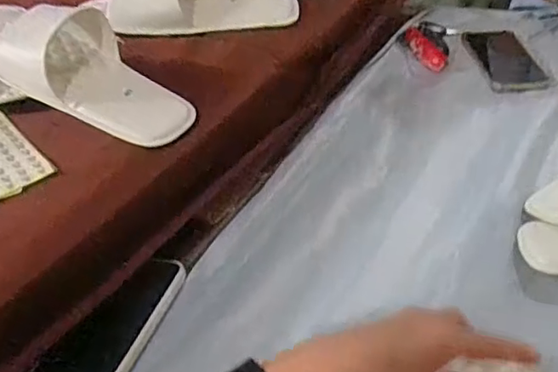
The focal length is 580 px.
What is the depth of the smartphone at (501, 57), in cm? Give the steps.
Edges: (461, 35), (550, 85)
Physical size across the view ≈ 14.1 cm
Apparent size = √((550 - 461)² + (85 - 35)²) = 102 px
Distance = focal length · physical size / apparent size = 580 · 14.1 / 102 = 80.2 cm
